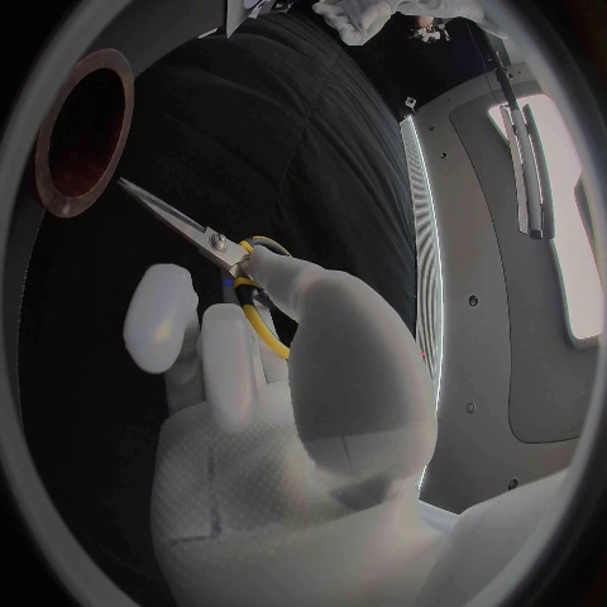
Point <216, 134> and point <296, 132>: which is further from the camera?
point <296, 132>
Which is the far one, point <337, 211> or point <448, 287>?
point <448, 287>
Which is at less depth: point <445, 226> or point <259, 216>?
point <259, 216>
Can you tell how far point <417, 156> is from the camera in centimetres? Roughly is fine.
139 cm
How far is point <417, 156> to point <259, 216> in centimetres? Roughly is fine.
205 cm
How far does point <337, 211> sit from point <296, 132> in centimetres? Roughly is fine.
35 cm
